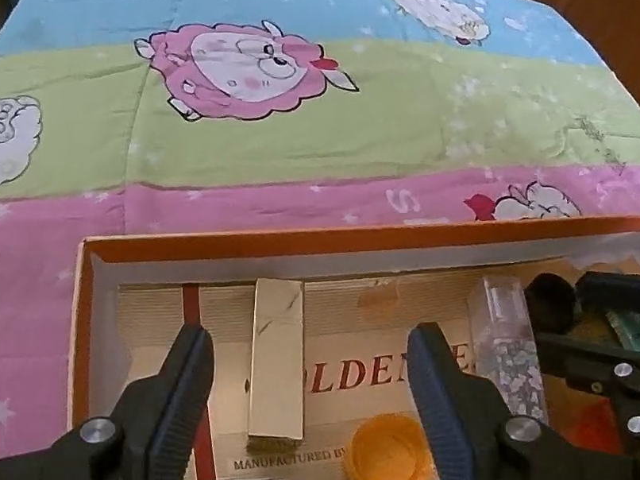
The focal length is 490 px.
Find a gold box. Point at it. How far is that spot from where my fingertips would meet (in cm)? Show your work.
Where the fingertips would meet: at (313, 337), depth ≈ 13.1 cm
Gold box: at (277, 361), depth ≈ 15.5 cm
Ahead = object depth − fingertip depth = 15.5 − 13.1 = 2.4 cm
Right of the fingertips ≈ -1.2 cm
Down from the fingertips ≈ 1.5 cm
Total distance = √(ahead² + right² + down²) = √(2.4² + (-1.2)² + 1.5²) = 3.1 cm
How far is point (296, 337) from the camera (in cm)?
16.1
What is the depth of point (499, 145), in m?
0.282
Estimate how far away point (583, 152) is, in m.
0.301
